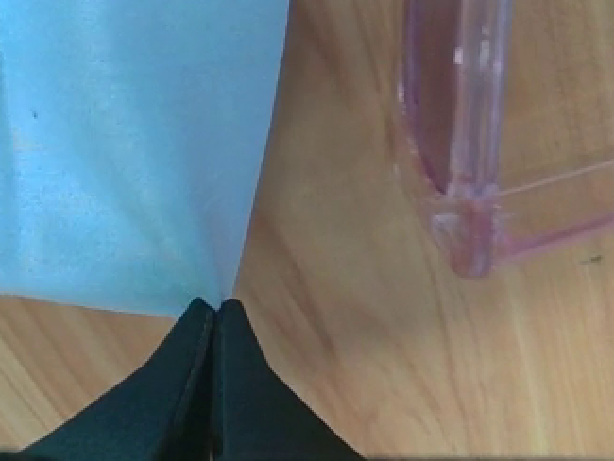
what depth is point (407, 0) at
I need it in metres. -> 0.148 metres
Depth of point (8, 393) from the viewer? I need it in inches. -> 6.6 inches
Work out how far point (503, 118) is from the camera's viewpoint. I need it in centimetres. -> 16.3 centimetres
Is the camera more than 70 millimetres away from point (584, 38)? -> Yes
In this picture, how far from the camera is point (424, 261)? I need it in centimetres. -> 17.4 centimetres
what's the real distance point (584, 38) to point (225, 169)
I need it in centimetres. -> 7.4 centimetres
